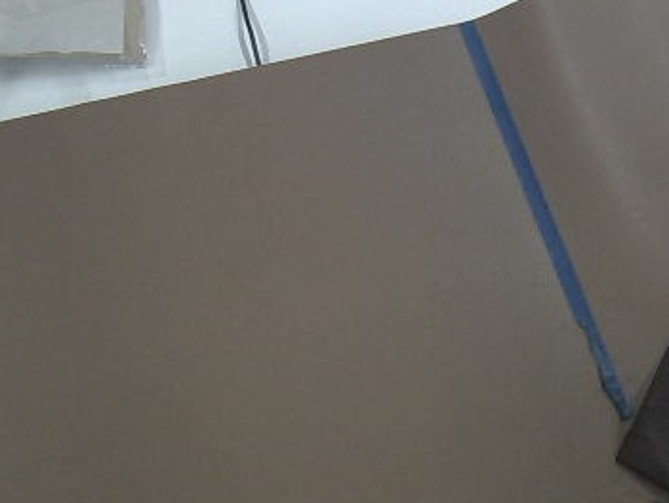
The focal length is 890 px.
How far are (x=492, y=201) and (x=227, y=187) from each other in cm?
15.0

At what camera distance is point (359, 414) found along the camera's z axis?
0.453m

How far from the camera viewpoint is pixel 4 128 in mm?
512

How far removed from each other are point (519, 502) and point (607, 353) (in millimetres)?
96

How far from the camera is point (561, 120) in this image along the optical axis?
53.2 cm

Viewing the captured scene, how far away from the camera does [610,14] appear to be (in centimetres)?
56.6

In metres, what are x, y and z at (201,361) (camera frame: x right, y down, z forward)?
(-0.070, 0.057, 0.461)

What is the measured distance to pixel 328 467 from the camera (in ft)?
1.444

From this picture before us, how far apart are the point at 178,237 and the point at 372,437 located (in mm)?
153

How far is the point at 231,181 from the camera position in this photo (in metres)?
0.505

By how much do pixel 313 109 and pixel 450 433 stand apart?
20.5 centimetres

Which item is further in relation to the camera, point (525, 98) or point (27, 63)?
point (27, 63)

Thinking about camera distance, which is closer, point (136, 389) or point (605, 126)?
point (136, 389)

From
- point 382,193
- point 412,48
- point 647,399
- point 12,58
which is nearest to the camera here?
point 647,399

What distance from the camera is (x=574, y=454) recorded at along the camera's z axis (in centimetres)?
44.9

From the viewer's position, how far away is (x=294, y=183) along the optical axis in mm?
507

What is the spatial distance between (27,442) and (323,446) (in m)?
0.149

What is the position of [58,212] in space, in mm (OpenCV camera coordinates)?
(-152, -21, 492)

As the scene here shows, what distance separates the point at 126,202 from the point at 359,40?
258 millimetres

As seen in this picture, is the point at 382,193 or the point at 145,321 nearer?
the point at 145,321

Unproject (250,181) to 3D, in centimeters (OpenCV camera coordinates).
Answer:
(-4.7, -3.9, 50.6)

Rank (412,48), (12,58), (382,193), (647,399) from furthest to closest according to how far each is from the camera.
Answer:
(12,58) → (412,48) → (382,193) → (647,399)

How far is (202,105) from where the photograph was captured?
52.5cm
